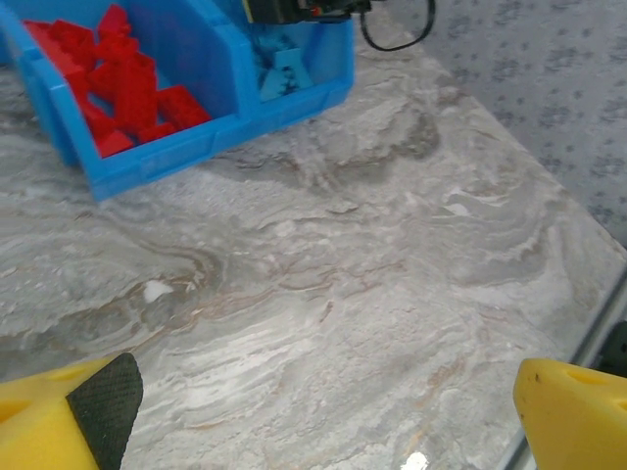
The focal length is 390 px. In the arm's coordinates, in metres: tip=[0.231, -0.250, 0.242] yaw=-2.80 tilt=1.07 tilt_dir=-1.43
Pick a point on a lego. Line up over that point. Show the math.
Lego: at (179, 107)
Going straight down, the gripper lands at: (218, 452)
Error right in the picture ≈ -0.085 m
Error up in the picture ≈ 0.298 m
Picture right, in the arm's axes = (cos(yaw), sin(yaw)) = (cos(-2.80), sin(-2.80)) = (-0.942, -0.335)
Picture up, in the arm's axes = (-sin(yaw), cos(yaw)) = (0.335, -0.942)
Move = error right × picture right + error up × picture up = -0.085 × (-0.942, -0.335) + 0.298 × (0.335, -0.942) = (0.180, -0.252) m
New position = tip + move = (0.231, -0.250) + (0.180, -0.252) = (0.411, -0.502) m
Length of the move = √(0.180² + (-0.252)²) = 0.310 m
Lined up before the move (within 0.02 m)? 0.310 ≥ 0.02, so no
